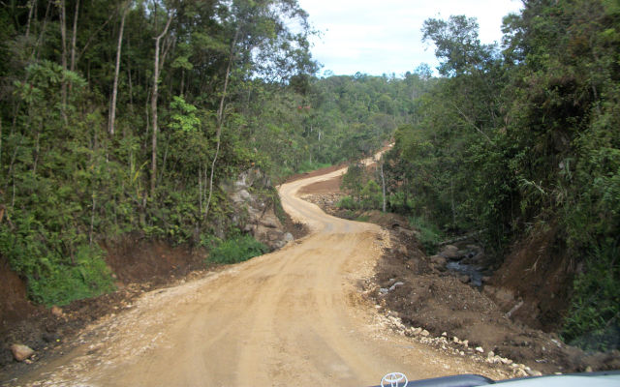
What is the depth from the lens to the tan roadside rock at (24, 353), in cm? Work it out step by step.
Edges: (11, 352), (34, 352)
Actual size across the line of sight ≈ 34.7 cm
Size in the image = 34 - 11 = 23 px
Focal length ≈ 390 px
Depth = focal length × actual size / size in the image = 390 × 34.7 / 23 = 588.4 cm
